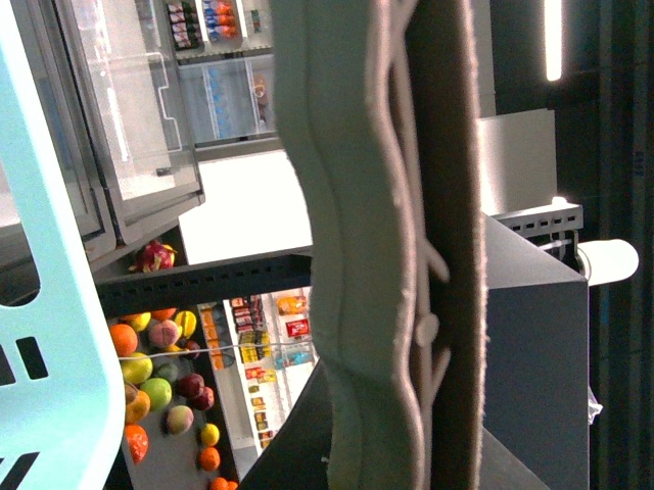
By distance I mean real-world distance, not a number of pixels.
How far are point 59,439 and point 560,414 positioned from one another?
31.6 cm

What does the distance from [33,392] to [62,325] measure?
0.04 metres

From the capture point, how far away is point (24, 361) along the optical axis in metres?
0.21

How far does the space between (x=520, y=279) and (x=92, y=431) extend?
0.901ft

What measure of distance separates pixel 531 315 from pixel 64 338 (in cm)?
28.2

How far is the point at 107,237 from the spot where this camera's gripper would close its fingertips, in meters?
0.69

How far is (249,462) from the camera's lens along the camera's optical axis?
61 millimetres

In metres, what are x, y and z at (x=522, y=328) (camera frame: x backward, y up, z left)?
(-0.276, -0.054, -0.134)

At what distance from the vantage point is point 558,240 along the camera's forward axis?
2.371ft

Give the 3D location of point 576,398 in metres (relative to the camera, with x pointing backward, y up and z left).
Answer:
(-0.288, -0.107, -0.179)

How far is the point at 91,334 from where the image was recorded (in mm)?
209

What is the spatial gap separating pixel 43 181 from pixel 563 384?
343 mm

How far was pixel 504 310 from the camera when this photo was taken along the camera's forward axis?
27.3 centimetres

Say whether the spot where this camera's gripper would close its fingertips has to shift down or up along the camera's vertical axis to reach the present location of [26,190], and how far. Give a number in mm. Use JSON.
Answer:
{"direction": "up", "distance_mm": 50}

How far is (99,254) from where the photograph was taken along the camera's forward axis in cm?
63.4

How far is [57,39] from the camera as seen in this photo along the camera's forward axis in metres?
0.71

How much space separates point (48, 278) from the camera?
0.674 feet

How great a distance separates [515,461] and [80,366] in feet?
0.71

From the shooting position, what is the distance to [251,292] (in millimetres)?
662

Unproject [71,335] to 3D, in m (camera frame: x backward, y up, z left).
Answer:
(-0.208, -0.045, 0.132)

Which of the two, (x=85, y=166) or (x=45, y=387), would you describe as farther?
(x=85, y=166)

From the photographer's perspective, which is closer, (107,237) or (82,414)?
(82,414)

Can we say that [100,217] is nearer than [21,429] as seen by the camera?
No

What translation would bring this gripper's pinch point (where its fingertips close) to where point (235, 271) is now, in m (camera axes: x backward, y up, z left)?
(-0.545, -0.013, 0.153)
